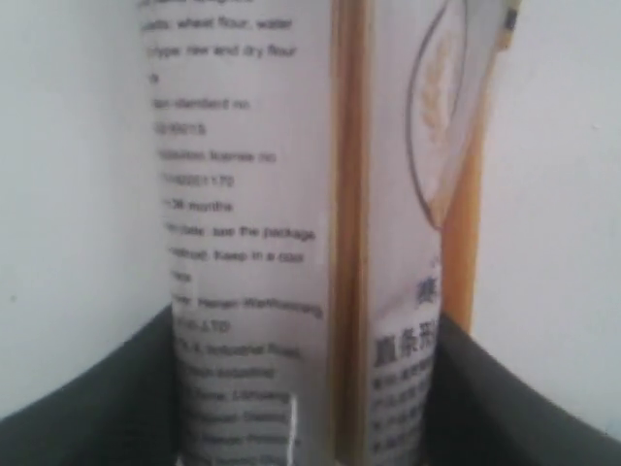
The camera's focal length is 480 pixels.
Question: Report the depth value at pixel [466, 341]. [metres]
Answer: 0.10

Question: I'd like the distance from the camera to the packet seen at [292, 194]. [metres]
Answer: 0.08

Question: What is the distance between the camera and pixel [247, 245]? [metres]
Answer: 0.08

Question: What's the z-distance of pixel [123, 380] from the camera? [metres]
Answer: 0.08

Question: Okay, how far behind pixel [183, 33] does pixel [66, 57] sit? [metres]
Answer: 0.02

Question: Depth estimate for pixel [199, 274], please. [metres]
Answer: 0.08

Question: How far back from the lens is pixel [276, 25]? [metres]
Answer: 0.08

